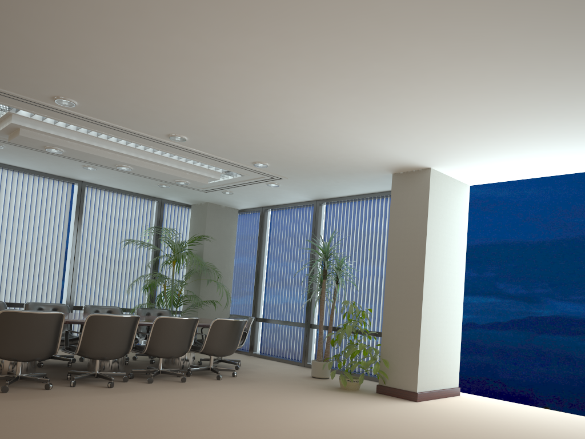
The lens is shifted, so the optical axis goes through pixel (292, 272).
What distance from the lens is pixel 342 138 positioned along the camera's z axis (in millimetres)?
5706

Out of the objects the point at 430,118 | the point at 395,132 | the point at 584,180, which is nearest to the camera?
the point at 430,118

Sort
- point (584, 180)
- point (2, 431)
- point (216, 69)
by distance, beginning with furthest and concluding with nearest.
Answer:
point (584, 180)
point (216, 69)
point (2, 431)

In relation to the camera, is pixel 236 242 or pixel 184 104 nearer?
pixel 184 104

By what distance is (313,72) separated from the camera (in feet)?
13.6

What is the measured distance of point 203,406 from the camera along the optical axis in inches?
207

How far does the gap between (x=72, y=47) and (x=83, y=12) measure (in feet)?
2.00

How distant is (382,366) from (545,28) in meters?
4.60

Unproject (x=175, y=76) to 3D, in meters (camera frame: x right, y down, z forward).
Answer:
(-1.03, -1.72, 4.43)

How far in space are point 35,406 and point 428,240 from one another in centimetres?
488

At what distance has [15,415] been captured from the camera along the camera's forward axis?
4.33m

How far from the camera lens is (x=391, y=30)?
135 inches

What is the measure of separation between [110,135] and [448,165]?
428 cm

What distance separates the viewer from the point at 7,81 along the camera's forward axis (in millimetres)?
4821

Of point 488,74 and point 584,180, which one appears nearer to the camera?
point 488,74

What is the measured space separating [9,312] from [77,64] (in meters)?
2.53

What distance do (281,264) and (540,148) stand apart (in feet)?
17.9

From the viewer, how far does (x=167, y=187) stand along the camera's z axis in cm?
903

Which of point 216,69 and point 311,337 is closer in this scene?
point 216,69

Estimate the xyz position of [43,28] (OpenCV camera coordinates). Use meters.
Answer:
(-1.86, -1.83, 3.76)

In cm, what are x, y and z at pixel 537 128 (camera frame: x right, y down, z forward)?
(242, -143, 497)

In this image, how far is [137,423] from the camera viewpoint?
4.35m

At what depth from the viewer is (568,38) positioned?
336 centimetres
